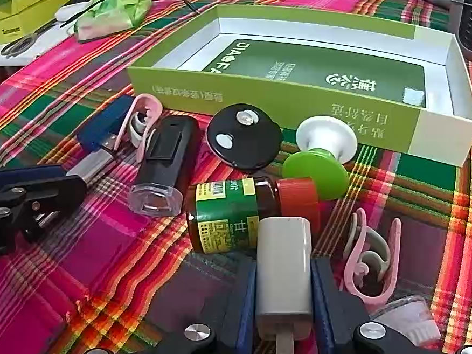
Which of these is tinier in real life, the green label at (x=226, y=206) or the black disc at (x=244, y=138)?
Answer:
The green label.
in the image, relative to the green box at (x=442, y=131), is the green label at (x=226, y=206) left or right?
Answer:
Left.
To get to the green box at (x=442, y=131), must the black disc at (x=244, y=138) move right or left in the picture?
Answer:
Right.
